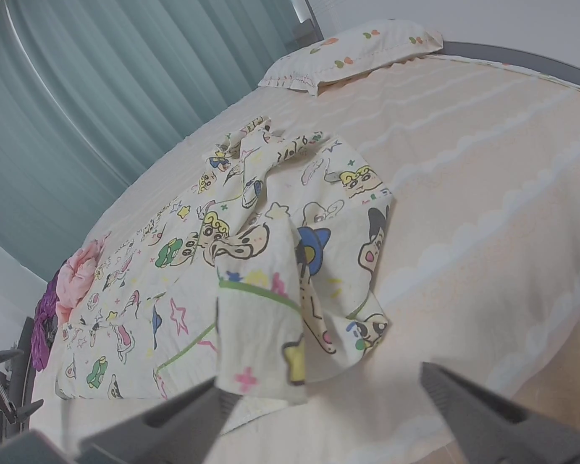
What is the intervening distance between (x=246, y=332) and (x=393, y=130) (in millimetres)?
259

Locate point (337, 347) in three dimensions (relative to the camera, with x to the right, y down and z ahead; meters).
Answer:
(0.023, 0.060, 0.101)

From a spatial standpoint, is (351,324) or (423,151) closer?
(351,324)

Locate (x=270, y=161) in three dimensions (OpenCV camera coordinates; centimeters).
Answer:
(-2.4, -8.3, 25.6)

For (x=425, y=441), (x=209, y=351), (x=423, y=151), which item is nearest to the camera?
(x=425, y=441)

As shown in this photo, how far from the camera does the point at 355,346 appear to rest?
100 millimetres

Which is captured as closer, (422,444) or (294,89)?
(422,444)

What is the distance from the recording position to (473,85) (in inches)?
9.41

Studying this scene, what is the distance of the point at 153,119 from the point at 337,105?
1.522m

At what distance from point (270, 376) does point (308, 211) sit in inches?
5.40

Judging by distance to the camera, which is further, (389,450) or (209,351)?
(209,351)

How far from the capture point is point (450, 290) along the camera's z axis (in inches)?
3.93

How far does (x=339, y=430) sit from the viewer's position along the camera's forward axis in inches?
3.33

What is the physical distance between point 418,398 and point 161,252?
34.2 centimetres

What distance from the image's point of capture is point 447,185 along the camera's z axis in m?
0.145

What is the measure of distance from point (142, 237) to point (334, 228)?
415 millimetres

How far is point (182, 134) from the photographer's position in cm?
145.4

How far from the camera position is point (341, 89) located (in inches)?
16.96

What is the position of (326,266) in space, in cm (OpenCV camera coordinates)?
(2.1, 2.0, 12.7)

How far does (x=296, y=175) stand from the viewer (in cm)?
23.9

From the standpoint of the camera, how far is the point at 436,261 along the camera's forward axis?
114 millimetres

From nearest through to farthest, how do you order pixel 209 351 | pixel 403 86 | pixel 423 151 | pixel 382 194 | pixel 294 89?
pixel 209 351 < pixel 382 194 < pixel 423 151 < pixel 403 86 < pixel 294 89

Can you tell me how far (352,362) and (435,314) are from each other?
0.053m
